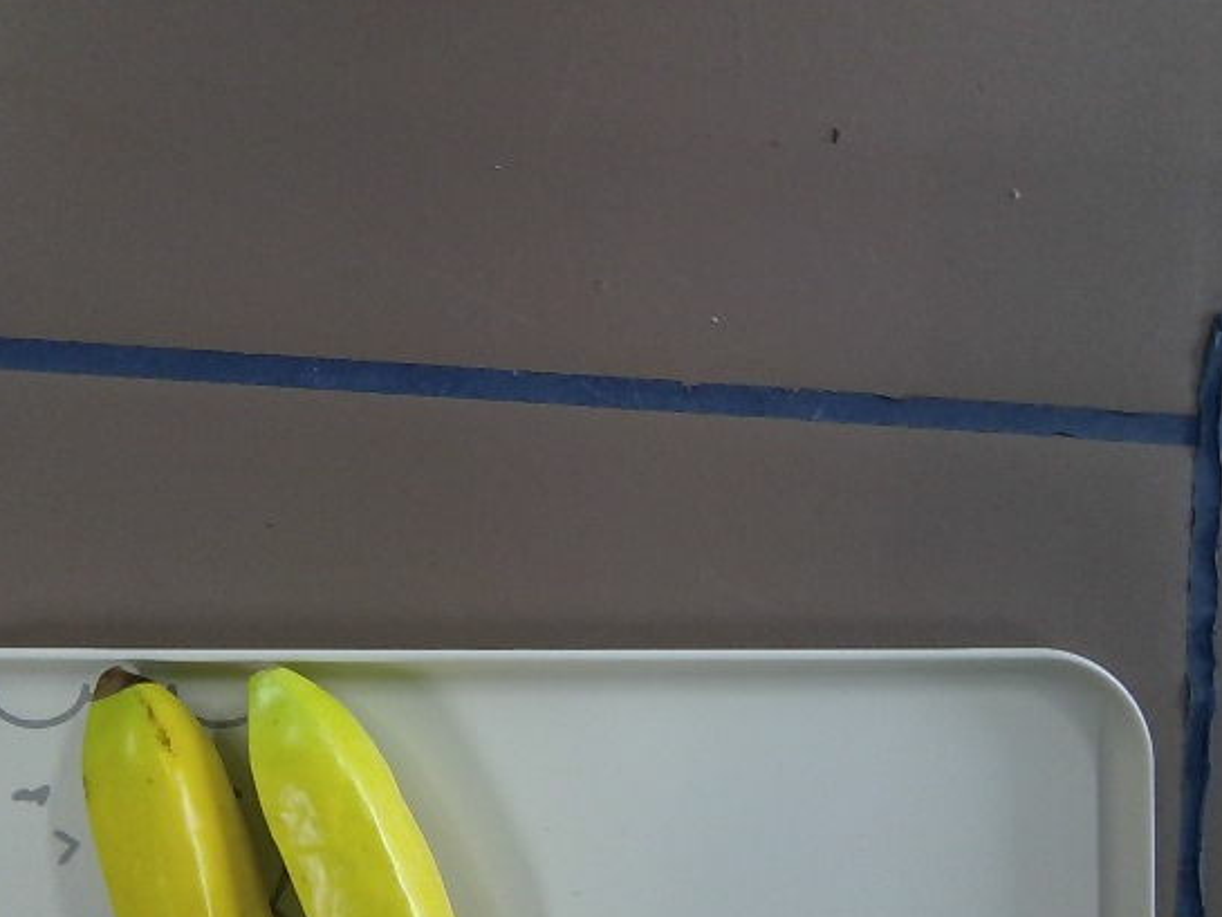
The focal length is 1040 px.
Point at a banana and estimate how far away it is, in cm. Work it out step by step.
Position in the image: (348, 837)
Opposite edges: (297, 893), (428, 847)
Span in pixels = √((428 − 297)² + (893 − 847)²) = 139 px
True span ≈ 3.7 cm
Distance from the camera = focal length × true span / span in pixels = 1040 × 3.7 / 139 = 27.7 cm
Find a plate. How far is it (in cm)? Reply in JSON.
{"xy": [756, 859], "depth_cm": 32.0}
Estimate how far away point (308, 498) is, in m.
0.320
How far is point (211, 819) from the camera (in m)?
0.287
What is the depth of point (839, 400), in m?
0.327
